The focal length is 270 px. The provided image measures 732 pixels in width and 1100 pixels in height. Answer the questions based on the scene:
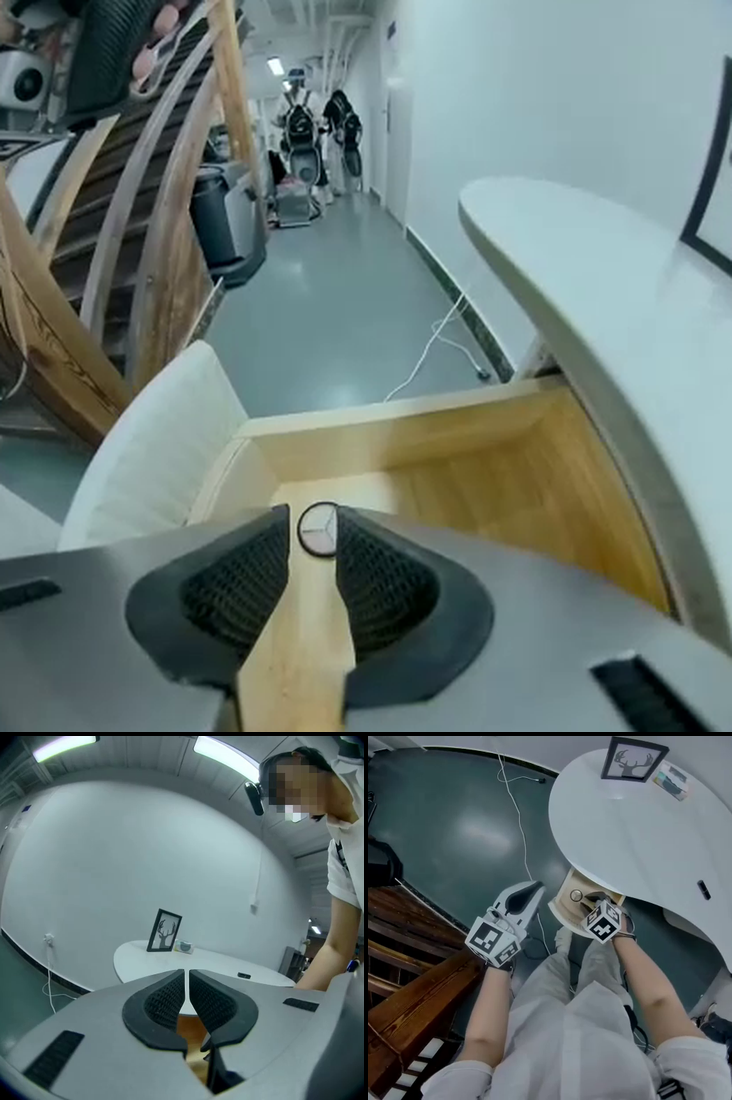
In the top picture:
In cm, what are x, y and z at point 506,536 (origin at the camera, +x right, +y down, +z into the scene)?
(14.1, 15.9, 22.1)

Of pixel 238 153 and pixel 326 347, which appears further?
pixel 238 153

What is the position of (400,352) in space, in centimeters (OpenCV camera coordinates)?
(15.5, -5.9, 120.5)

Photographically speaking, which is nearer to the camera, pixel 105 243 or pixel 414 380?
pixel 105 243

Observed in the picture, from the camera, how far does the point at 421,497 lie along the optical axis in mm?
247

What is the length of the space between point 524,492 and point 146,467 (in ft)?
1.06

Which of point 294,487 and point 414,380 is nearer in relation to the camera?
point 294,487

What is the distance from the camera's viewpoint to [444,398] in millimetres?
204

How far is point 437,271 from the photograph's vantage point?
1651 mm

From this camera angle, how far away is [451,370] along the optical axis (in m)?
1.15

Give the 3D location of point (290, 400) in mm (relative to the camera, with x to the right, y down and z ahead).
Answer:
(-286, 132, 984)

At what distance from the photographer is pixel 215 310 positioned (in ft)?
4.25

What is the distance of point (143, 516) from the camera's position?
0.09m

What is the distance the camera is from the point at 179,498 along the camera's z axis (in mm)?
120

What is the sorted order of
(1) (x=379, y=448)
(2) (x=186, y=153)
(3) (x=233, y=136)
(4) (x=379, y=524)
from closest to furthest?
(4) (x=379, y=524) < (1) (x=379, y=448) < (2) (x=186, y=153) < (3) (x=233, y=136)

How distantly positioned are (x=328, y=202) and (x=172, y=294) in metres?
2.66

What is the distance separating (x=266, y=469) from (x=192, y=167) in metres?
1.57

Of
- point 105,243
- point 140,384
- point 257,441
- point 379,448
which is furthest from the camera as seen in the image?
point 140,384

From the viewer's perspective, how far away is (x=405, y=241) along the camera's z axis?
2.11 meters

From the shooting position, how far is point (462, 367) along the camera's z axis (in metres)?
1.17

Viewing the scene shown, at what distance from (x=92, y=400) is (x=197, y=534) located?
1.989ft

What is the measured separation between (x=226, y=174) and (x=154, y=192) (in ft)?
1.50

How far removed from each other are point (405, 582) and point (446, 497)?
7.85 inches
